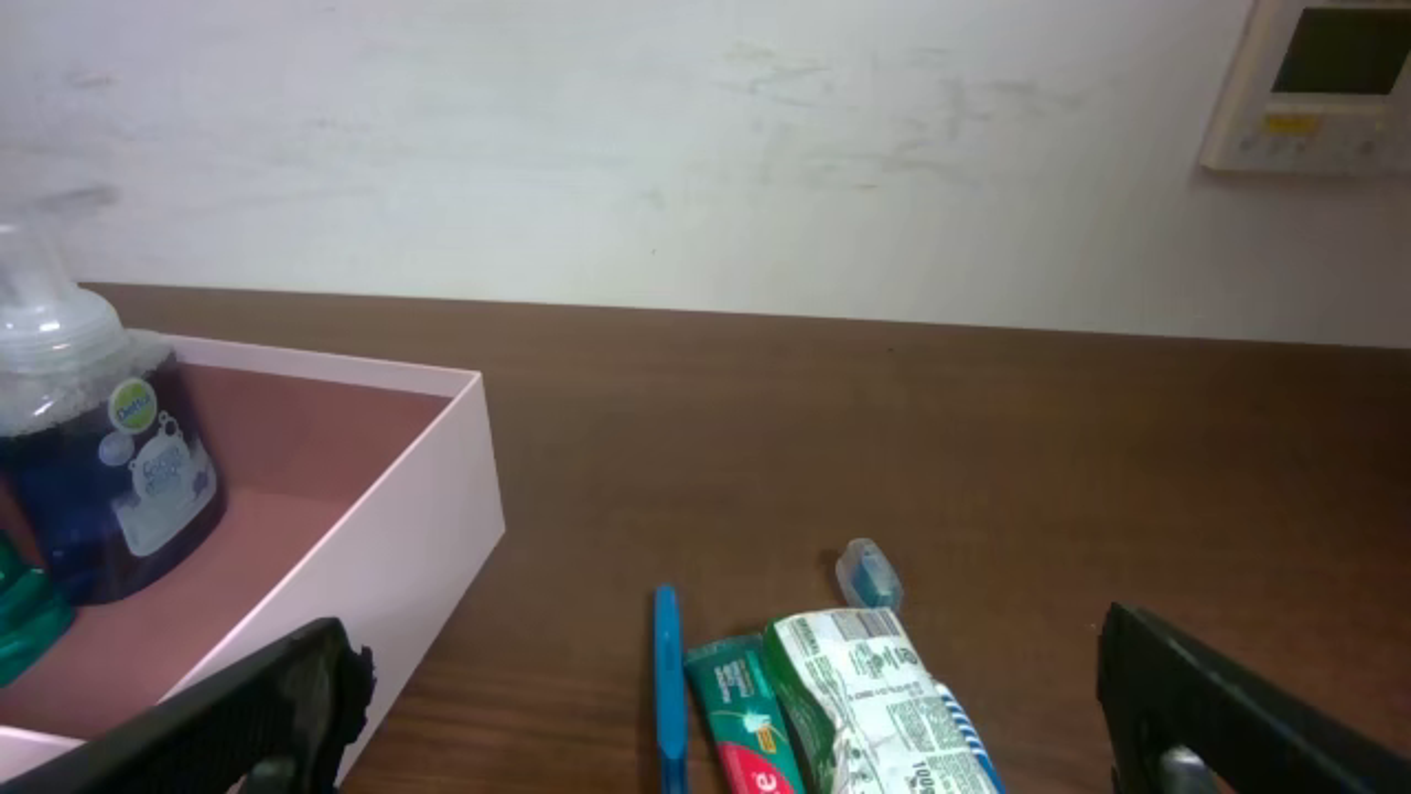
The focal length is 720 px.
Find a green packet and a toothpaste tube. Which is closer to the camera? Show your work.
Green packet: at (885, 728), depth ≈ 23.9 cm
Toothpaste tube: at (733, 691), depth ≈ 27.2 cm
Depths: 23.9 < 27.2
Closer: green packet
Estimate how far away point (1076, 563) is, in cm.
35.8
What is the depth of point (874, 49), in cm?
51.2
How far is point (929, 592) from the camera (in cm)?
33.9
